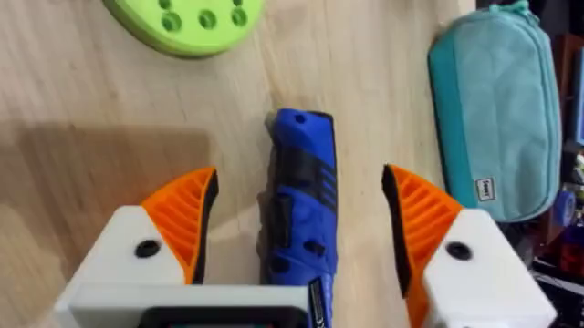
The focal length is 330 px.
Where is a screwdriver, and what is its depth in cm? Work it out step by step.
Position in the image: (298, 196)
Edge pixels: (268, 215), (336, 219)
Size in the image = √((336 - 268)² + (219 - 215)²) = 68 px
True size ≈ 4.5 cm
Distance = focal length × true size / size in the image = 330 × 4.5 / 68 = 21.8 cm
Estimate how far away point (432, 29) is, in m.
0.34
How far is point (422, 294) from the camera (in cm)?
13.0
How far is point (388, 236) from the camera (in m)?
0.33
